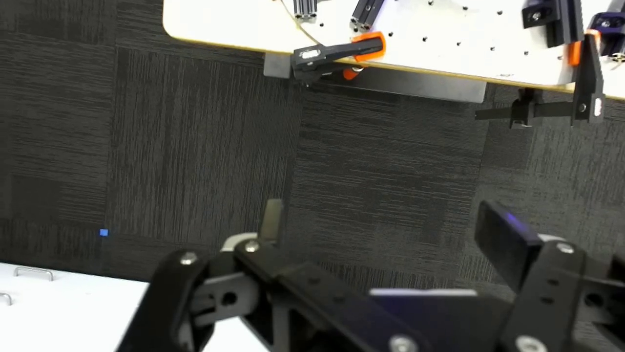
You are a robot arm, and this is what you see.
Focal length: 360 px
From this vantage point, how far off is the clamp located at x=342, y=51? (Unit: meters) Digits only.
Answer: 0.400
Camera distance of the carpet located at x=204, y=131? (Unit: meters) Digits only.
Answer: 1.156
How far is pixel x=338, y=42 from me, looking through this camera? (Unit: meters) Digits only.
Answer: 0.416
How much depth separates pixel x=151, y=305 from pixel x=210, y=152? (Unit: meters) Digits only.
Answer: 1.077
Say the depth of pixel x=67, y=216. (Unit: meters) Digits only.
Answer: 1.188
